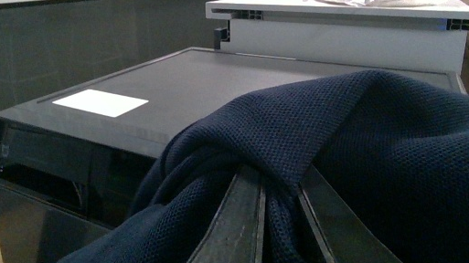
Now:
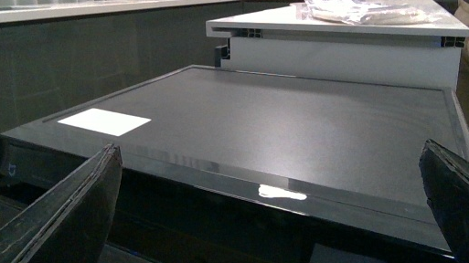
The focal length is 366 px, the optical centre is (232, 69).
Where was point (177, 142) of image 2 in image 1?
[175, 124]
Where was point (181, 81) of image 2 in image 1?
[180, 63]
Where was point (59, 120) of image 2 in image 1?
[55, 101]
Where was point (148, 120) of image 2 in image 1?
[145, 101]
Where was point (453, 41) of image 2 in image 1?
[458, 24]
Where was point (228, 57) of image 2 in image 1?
[227, 40]
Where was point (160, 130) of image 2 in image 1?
[158, 111]
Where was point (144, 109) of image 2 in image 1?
[142, 90]
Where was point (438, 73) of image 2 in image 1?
[443, 57]
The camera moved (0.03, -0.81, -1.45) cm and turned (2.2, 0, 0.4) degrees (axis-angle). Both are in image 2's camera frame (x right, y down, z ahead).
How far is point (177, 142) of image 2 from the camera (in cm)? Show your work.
Same point in image 1: (175, 124)
Lens distortion: small
With the camera's turn undone = (175, 124) rotated by (-2.2, 0, -0.4) degrees = (175, 139)
Shift in y = 139 − 142 = -3 px, too small to triangulate
Estimated depth ≈ 46.5 cm
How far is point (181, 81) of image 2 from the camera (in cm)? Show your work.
Same point in image 1: (180, 63)
Lens distortion: small
With the camera's turn undone = (180, 63) rotated by (-2.2, 0, -0.4) degrees = (180, 77)
Shift in y = 77 − 81 = -4 px, too small to triangulate
Estimated depth ≈ 76.9 cm
